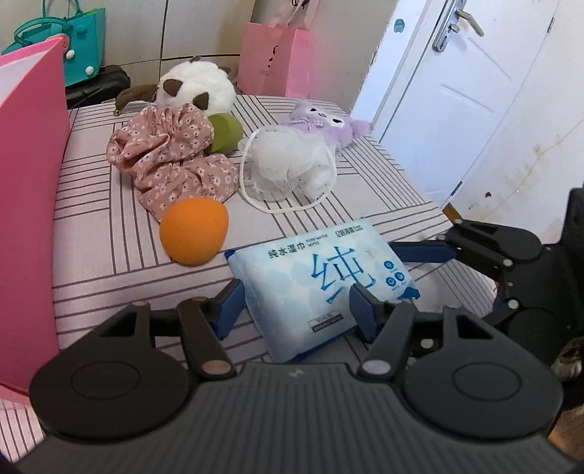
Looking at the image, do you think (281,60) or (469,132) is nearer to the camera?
(281,60)

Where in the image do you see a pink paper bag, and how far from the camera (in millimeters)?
(274, 58), 684 millimeters

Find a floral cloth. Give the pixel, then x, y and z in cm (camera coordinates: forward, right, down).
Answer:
(172, 160), at (18.2, -9.0, -4.7)

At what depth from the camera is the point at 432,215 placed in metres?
0.29

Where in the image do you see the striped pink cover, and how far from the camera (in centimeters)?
[102, 263], 14.6 centimeters

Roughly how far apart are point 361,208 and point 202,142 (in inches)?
6.20

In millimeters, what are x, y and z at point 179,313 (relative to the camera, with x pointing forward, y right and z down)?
(90, -42, 32)

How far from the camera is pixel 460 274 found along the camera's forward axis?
239mm

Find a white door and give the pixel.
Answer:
(456, 91)

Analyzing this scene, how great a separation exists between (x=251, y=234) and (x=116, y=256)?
10.0cm

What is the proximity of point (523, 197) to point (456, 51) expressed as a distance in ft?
2.94

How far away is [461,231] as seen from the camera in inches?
7.89

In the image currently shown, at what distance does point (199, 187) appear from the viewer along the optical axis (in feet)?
0.64

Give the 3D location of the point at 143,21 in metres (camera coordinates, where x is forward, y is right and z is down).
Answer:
(0.616, -0.513, -0.688)

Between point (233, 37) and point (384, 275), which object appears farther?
point (233, 37)

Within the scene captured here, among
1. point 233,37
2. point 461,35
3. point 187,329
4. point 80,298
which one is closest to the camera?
point 187,329

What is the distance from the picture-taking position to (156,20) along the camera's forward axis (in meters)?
0.64

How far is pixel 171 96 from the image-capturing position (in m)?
0.22

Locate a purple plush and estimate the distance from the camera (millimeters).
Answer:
[321,120], 283 millimeters

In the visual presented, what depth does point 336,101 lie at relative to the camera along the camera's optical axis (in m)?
0.65

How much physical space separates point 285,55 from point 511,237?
68.9 centimetres

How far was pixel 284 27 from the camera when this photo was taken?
65.3 centimetres

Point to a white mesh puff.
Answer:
(288, 164)
